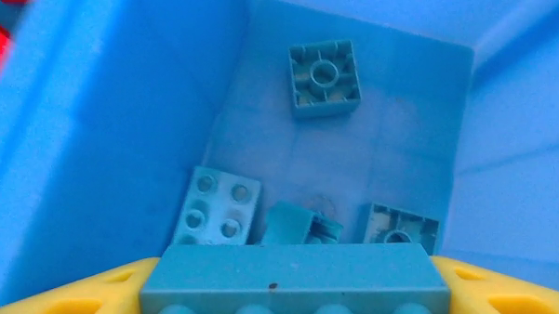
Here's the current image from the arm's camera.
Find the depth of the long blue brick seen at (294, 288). 7.0 cm.
